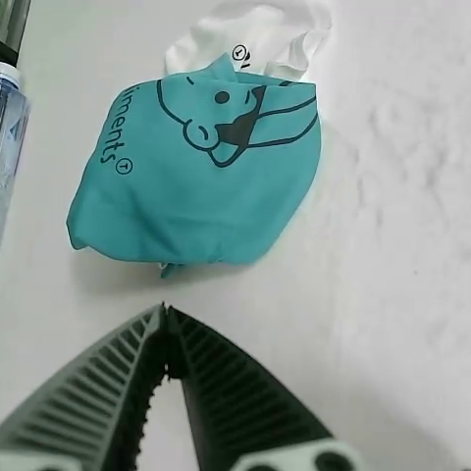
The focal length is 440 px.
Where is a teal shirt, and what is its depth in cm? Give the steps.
Location: (201, 185)
Opposite edges: (101, 133), (300, 204)
Size in pixels = sqrt((300 - 101)^2 + (204 - 133)^2) = 211 px
Physical size ≈ 15.4 cm
Depth = focal length * physical size / size in pixels = 440 * 15.4 / 211 = 32.1 cm
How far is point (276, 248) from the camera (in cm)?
29.9
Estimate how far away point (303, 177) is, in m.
0.291
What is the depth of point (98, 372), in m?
0.100
